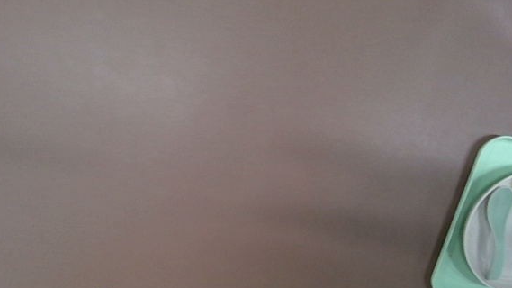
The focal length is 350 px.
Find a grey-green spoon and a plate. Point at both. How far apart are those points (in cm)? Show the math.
Grey-green spoon: pixel (500, 201), depth ≈ 51.8 cm
Plate: pixel (479, 238), depth ≈ 52.8 cm
Difference in the image plane ≈ 6.4 cm
Depth difference = 52.8 - 51.8 = 1.0 cm
Distance = √(difference in the image plane² + depth difference²) = √(6.4² + 1.0²) = 6.5 cm
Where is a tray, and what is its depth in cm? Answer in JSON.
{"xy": [500, 156], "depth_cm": 51.0}
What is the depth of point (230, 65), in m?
0.49
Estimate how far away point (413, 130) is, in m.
0.51
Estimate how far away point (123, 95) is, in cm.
50.4
